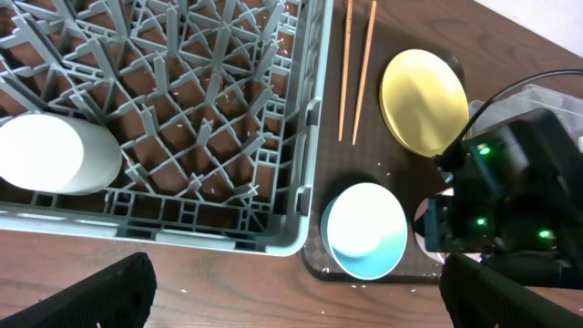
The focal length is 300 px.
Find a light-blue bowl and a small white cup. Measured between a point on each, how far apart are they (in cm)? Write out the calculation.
Light-blue bowl: pixel (363, 224), depth ≈ 41.6 cm
Small white cup: pixel (59, 150), depth ≈ 22.3 cm
Gap across the image ≈ 29.1 cm
Depth gap = 41.6 - 22.3 = 19.3 cm
Total distance = √(gap across the image² + depth gap²) = √(29.1² + 19.3²) = 34.9 cm
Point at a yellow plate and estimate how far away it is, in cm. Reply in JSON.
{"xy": [422, 96], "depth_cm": 49.9}
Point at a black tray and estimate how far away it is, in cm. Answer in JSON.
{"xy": [351, 164], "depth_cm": 43.2}
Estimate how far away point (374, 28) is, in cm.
48.3
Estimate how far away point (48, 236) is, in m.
0.294
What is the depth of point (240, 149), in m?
0.367
